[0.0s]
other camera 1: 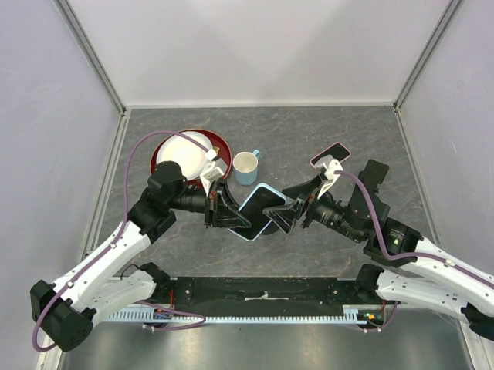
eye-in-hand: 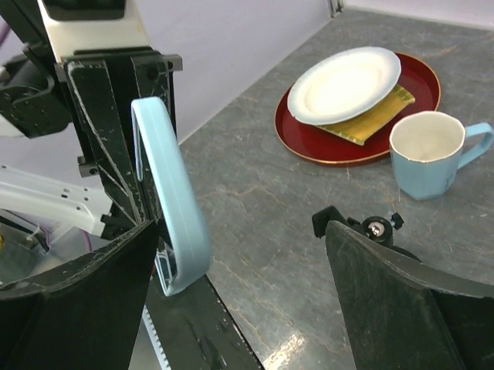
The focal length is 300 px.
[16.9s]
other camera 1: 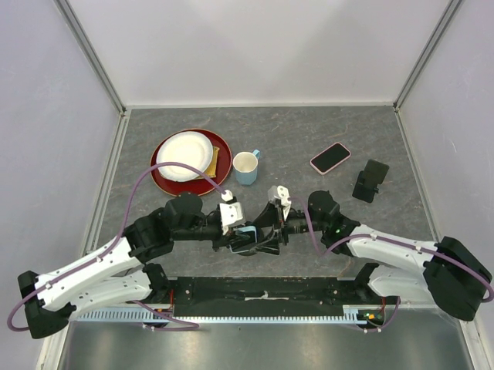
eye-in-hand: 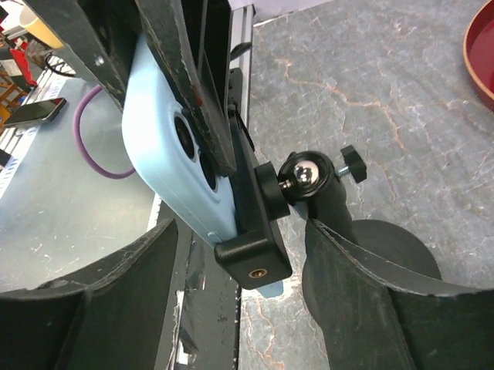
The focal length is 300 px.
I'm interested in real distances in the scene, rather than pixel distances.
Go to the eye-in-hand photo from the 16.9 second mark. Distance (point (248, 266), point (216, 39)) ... 0.096 metres.
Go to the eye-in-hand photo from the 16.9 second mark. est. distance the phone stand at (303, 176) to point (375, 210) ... 0.201 metres.
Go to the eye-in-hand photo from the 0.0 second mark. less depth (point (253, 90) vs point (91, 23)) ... Point (91, 23).
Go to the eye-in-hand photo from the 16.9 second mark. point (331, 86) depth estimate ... 0.417 metres.
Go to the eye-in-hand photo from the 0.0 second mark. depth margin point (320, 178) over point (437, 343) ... 0.470 metres.
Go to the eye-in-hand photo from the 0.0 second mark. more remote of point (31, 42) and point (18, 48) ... Point (18, 48).
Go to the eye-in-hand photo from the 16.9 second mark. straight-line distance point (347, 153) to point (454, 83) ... 0.315 metres.
